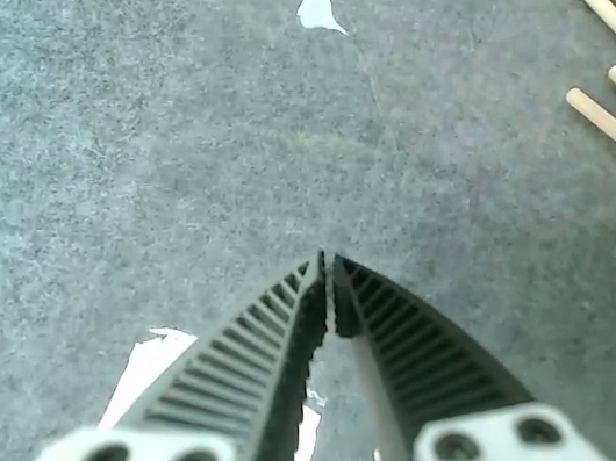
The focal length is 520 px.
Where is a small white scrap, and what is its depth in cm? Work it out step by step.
Pixel: (314, 11)
Opposite edges: (300, 21), (332, 8)
Apparent size = sqrt((332 - 300)^2 + (21 - 8)^2) = 35 px
Actual size ≈ 1.4 cm
Distance from the camera = focal length * actual size / apparent size = 520 * 1.4 / 35 = 20.8 cm
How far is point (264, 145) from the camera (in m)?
0.196
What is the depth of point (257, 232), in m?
0.190
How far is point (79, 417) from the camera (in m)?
0.183
